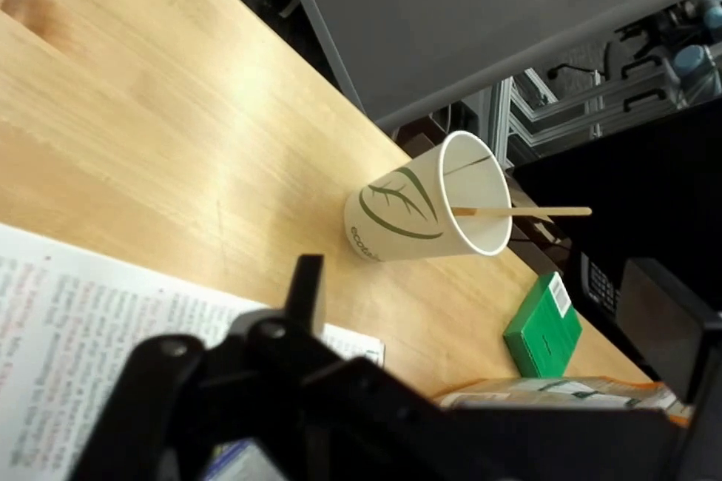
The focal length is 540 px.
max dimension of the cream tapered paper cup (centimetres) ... 12
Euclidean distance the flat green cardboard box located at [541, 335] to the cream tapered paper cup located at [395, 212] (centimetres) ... 28
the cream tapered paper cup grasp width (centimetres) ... 7
